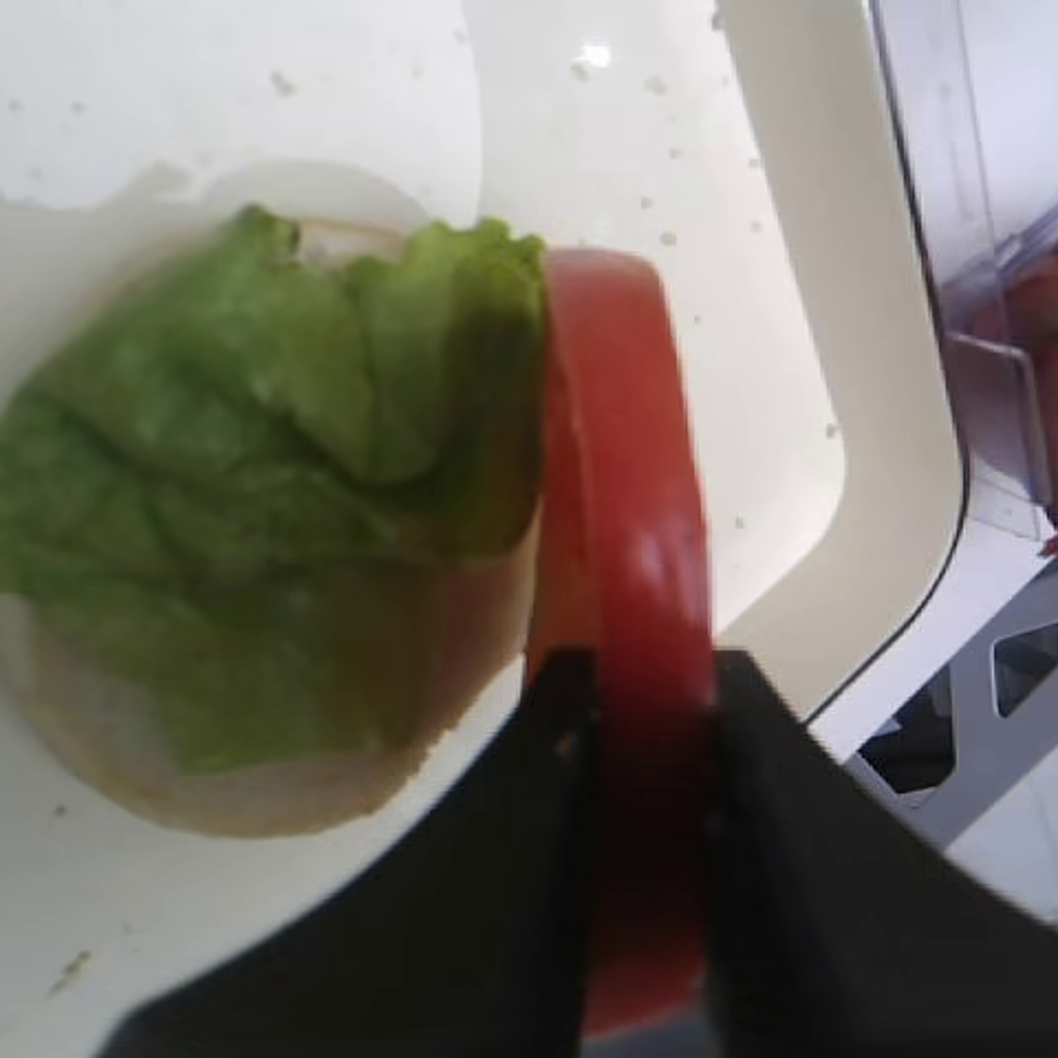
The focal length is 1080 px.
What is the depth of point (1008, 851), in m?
0.46
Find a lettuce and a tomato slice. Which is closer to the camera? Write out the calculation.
Lettuce: pixel (241, 479), depth: about 12.7 cm
Tomato slice: pixel (624, 563), depth: about 9.9 cm
Depths: 9.9 < 12.7
Answer: tomato slice
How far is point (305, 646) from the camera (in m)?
0.14
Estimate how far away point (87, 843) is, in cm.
15.7
